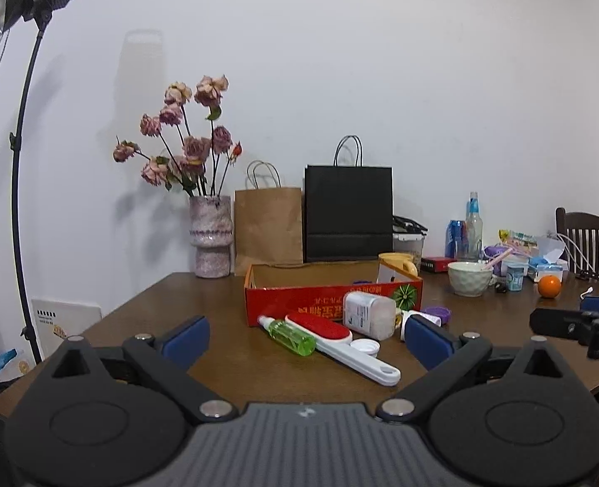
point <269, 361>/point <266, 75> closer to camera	point <269, 361>
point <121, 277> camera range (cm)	100
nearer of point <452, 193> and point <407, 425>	point <407, 425>
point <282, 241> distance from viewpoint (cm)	92
